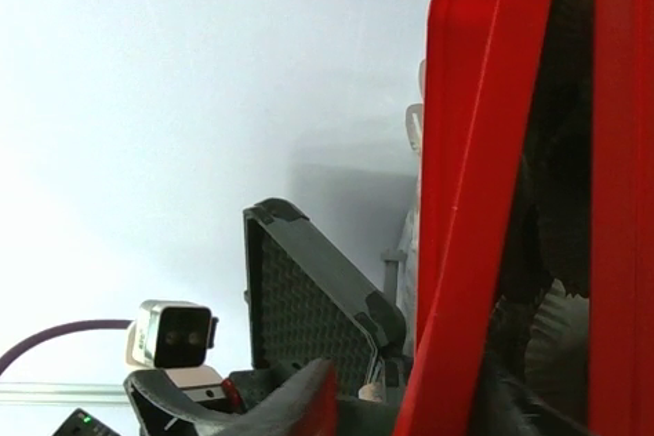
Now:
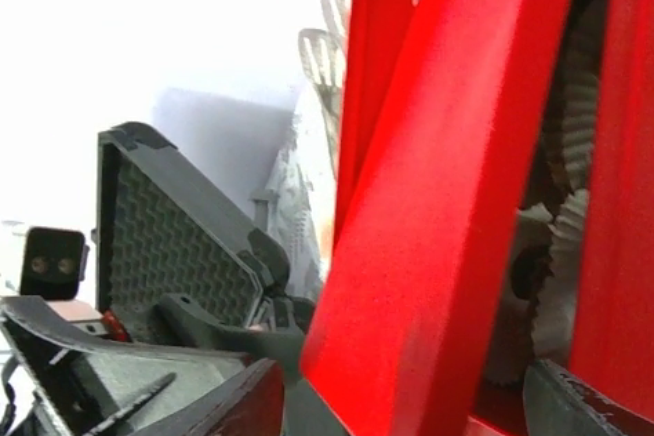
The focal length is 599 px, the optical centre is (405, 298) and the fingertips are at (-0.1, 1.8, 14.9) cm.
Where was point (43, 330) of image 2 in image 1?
[159, 401]
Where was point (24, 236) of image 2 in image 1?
[159, 314]
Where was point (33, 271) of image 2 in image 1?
[166, 343]
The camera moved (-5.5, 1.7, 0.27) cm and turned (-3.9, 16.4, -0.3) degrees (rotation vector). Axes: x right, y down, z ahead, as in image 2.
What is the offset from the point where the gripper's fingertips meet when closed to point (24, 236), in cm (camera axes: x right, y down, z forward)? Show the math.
In image 1: (159, 314)
Lens distortion: small
With the camera's turn undone = (159, 314) rotated by (3.9, -16.4, 0.3) degrees = (-76, 270)
Disparity in x = -76 - 24 = -100 px
Pixels from centre = -76 - 405 = -481 px
Depth = (focal length * move right - pixels from centre * move ahead) / disparity = (599 * (-5.5) - (-481) * 0.27) / (-100) = (-3294.5 - (-129.87)) / (-100) = -3164.63 / (-100) = 31.6 cm
Right of the camera ~ -20.4 cm
Down from the camera ~ -3.3 cm
From the fingertips = (right, down, depth) - fingertips = (-20.4, -3.3, 31.6) - (-0.1, 1.8, 14.9) = (-20.3, -5.1, 16.7) cm
Is that point where the fingertips would close? no
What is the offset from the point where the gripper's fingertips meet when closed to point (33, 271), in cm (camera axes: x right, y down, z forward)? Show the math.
In image 1: (166, 343)
Lens distortion: small
With the camera's turn undone = (166, 343) rotated by (3.9, -16.4, 0.3) degrees = (-65, 304)
Disparity in x = -65 - 33 = -98 px
Pixels from centre = -65 - 405 = -470 px
Depth = (focal length * move right - pixels from centre * move ahead) / disparity = (599 * (-5.5) - (-470) * 0.27) / (-98) = (-3294.5 - (-126.9)) / (-98) = -3167.6 / (-98) = 32.3 cm
Right of the camera ~ -20.3 cm
Down from the camera ~ -1.5 cm
From the fingertips = (right, down, depth) - fingertips = (-20.3, -1.5, 32.3) - (-0.1, 1.8, 14.9) = (-20.2, -3.3, 17.4) cm
Is that point where the fingertips would close? no
